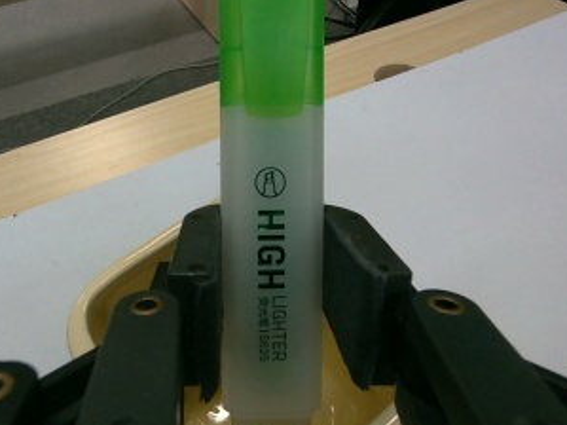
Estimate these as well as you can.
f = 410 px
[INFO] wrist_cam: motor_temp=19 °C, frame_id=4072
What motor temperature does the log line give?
The log line gives a motor temperature of 19 °C.
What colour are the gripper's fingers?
Black or very dark grey
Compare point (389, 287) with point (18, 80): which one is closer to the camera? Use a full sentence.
Comparing point (389, 287) with point (18, 80), the nearer to the camera is point (389, 287).
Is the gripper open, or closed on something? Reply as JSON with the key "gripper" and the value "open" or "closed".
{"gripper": "closed"}
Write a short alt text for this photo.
A highlighter stands upright between two dark gripper fingers, with a shallow dish on a table behind it.
